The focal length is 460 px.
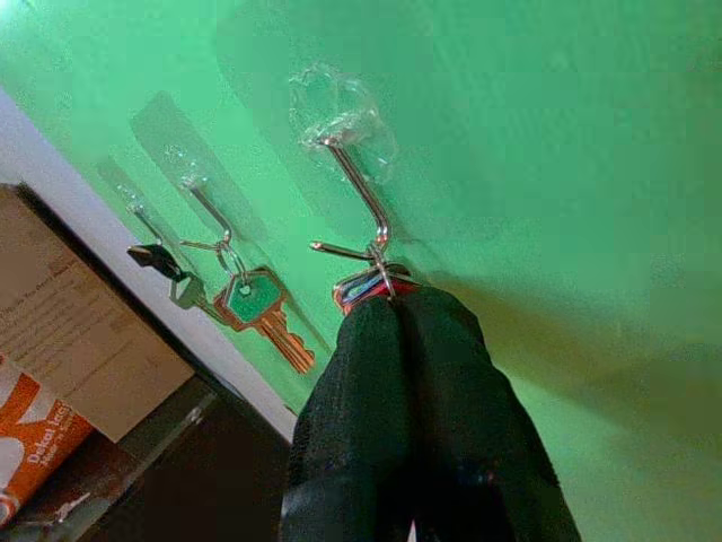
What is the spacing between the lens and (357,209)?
101mm

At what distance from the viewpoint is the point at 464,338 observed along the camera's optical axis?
0.082m

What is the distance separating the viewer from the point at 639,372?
7.9 centimetres

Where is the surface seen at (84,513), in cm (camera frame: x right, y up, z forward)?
(-41.4, -37.1, 68.3)

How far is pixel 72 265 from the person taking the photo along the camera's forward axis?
27.17 inches

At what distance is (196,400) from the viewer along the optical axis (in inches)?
29.01

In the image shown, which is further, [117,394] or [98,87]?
[117,394]

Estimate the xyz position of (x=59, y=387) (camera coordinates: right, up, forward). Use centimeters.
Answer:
(-46.8, -18.9, 70.7)

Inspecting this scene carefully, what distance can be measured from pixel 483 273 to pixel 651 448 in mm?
49

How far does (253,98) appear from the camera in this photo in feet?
0.321

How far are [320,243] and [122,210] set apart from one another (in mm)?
227

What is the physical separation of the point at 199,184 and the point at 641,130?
138mm

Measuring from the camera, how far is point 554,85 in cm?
5.6

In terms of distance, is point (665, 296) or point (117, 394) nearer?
point (665, 296)

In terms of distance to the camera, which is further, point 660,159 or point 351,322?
point 351,322

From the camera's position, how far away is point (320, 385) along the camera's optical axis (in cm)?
7.4

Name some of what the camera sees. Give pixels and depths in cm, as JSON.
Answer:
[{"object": "red-tagged keys", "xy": [368, 290], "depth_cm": 10.8}]
